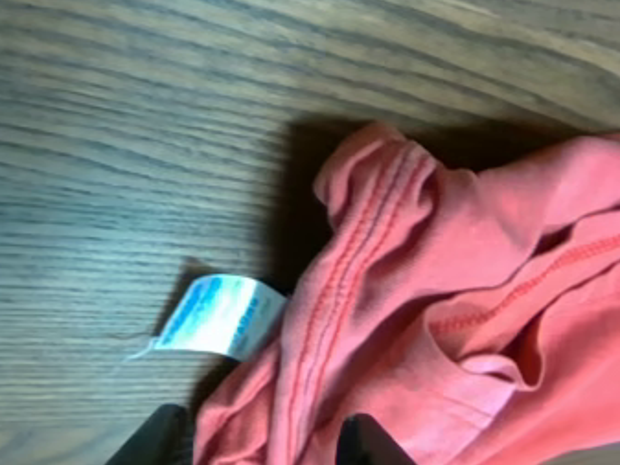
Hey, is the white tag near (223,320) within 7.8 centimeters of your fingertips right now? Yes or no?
No
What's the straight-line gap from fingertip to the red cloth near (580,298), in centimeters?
About 15.9 centimeters from the red cloth near (580,298).
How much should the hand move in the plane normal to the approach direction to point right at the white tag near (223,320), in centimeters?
The gripper should go 1.4 centimeters left and 4.2 centimeters down.
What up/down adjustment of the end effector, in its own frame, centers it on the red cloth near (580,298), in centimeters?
Shift 4.3 centimeters down.
